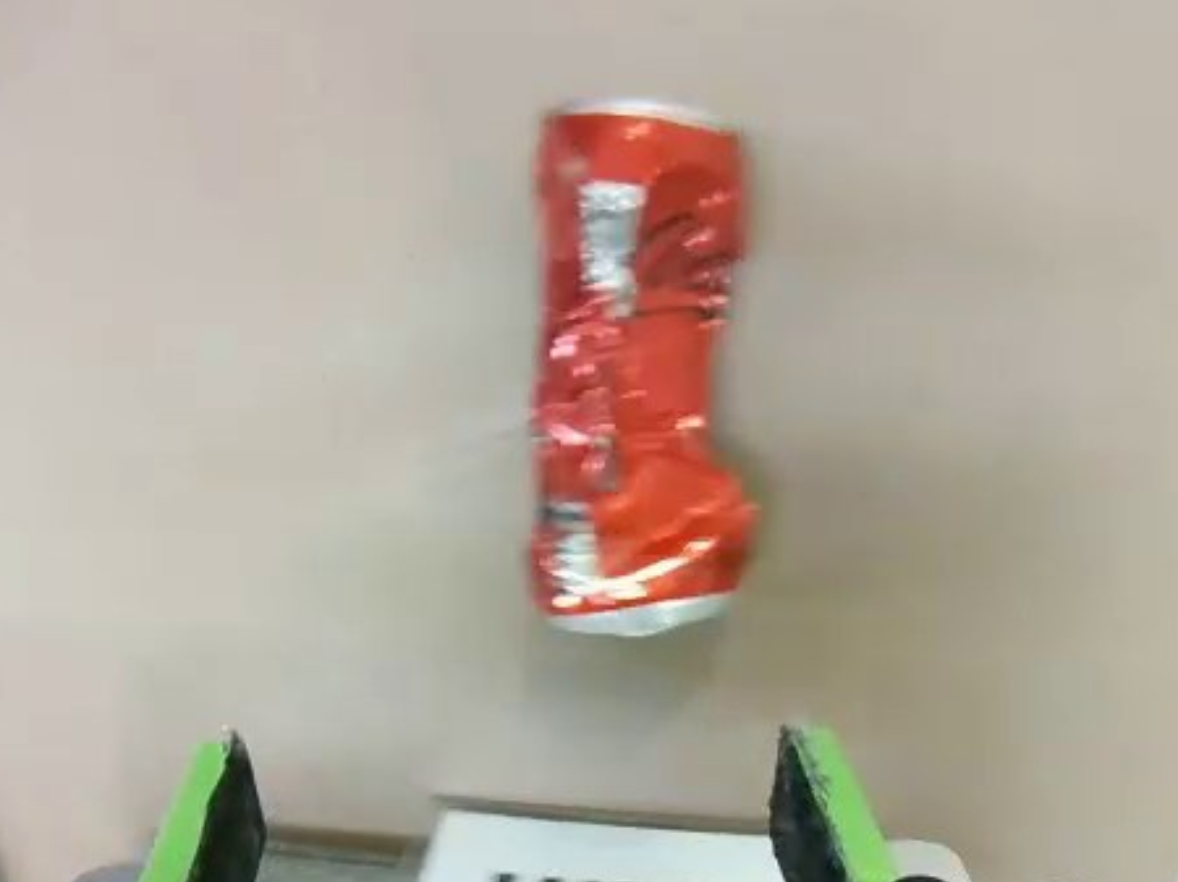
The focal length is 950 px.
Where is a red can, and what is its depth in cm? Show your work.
Position in the image: (642, 519)
Edges: (642, 635), (649, 103)
Size in pixels = √((649 − 642)² + (635 − 103)²) = 532 px
Real size ≈ 12.6 cm
Depth = focal length × real size / size in pixels = 950 × 12.6 / 532 = 22.5 cm
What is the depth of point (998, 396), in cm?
23.7
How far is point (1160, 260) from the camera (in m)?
0.221
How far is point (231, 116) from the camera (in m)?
0.267
